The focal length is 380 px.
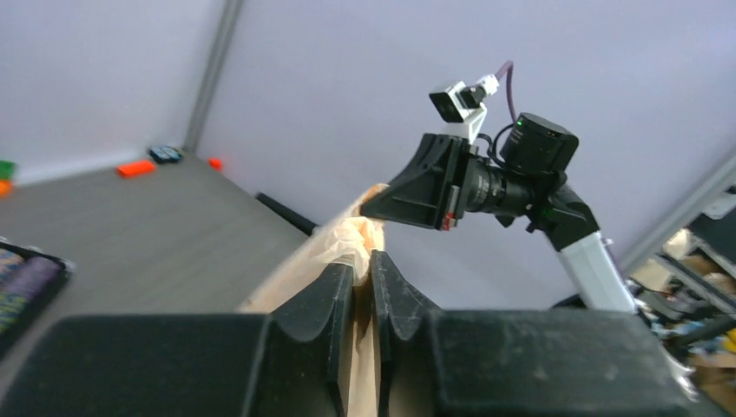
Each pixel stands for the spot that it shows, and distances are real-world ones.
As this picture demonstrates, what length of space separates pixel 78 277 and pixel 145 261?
9.9 cm

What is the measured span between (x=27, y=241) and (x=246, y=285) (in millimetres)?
341

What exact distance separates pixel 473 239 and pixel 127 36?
81.0 cm

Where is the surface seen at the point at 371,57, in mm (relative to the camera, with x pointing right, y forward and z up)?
(9, 801, 325)

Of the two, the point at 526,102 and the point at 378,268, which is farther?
the point at 526,102

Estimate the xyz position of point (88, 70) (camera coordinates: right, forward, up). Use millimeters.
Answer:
(-508, 675, 253)

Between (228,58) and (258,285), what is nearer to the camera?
(258,285)

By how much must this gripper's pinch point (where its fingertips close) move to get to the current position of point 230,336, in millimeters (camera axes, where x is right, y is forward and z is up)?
(-9, -116, 7)

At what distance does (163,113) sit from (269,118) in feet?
0.803

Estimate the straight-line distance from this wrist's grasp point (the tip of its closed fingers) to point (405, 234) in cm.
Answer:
75.6

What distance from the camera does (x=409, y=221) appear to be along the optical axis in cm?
39.9

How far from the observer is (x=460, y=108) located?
39.3 centimetres

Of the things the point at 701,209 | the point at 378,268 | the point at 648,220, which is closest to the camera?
the point at 378,268

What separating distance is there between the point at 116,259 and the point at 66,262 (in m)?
0.090

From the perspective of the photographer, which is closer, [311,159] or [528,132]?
[528,132]

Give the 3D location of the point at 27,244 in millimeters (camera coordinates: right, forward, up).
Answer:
(-526, 573, -54)

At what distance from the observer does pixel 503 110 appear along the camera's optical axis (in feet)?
2.367

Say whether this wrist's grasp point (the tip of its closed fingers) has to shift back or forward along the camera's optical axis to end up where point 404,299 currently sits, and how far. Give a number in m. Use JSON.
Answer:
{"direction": "back", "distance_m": 0.059}

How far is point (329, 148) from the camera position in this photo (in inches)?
35.38

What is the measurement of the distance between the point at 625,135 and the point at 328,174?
62.1cm

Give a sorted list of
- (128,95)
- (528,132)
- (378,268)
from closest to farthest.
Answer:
(378,268) < (528,132) < (128,95)

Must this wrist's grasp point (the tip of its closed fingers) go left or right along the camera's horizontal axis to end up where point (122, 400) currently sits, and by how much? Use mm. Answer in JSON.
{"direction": "left", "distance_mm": 16}

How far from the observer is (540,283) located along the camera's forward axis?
82.3 centimetres

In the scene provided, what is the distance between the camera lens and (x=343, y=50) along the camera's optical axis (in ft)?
2.680

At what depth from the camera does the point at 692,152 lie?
0.662 m

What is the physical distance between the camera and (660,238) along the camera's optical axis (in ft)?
2.300

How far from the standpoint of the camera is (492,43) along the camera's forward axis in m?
0.717
